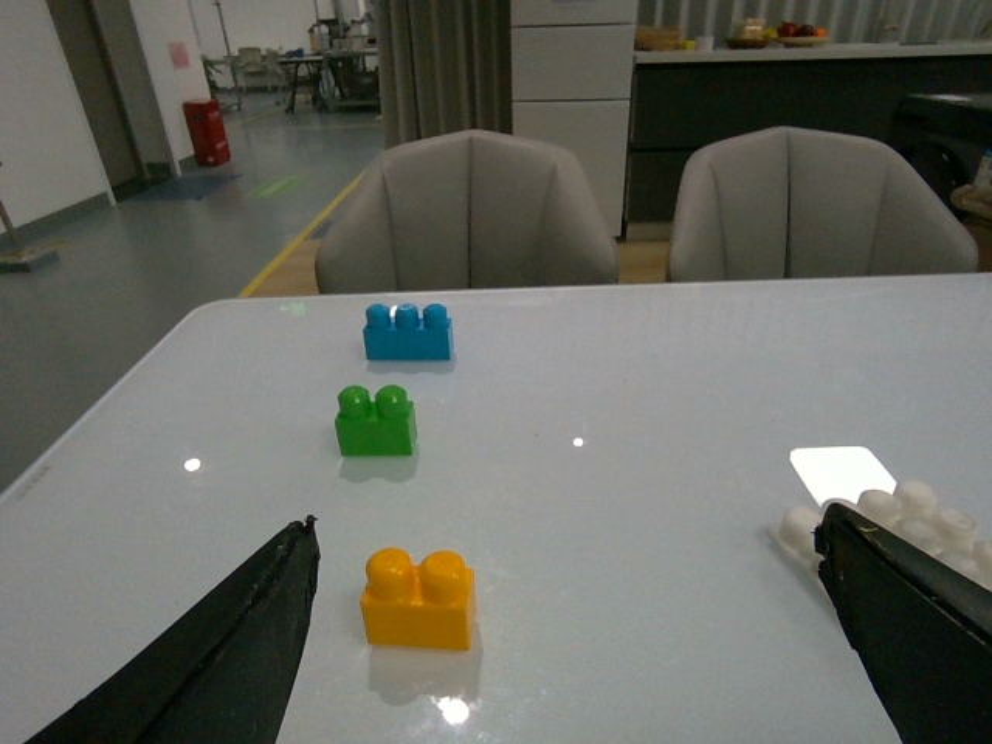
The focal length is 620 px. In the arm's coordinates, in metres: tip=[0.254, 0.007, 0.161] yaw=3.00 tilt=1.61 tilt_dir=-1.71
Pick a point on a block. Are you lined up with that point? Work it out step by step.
Block: at (414, 605)
Spot straight below the gripper: below the picture
Error right in the picture ≈ -0.051 m
Error up in the picture ≈ 0.176 m
Picture right, in the arm's axes = (cos(yaw), sin(yaw)) = (cos(3.00), sin(3.00)) = (-0.990, 0.141)
Picture up, in the arm's axes = (-sin(yaw), cos(yaw)) = (-0.141, -0.990)
Move = error right × picture right + error up × picture up = -0.051 × (-0.990, 0.141) + 0.176 × (-0.141, -0.990) = (0.026, -0.181) m
Target = tip + move = (0.254, 0.007) + (0.026, -0.181) = (0.280, -0.174) m
Distance to move = √(0.026² + (-0.181)²) = 0.183 m
Lined up (within 0.02 m)? 0.183 ≥ 0.02, so no
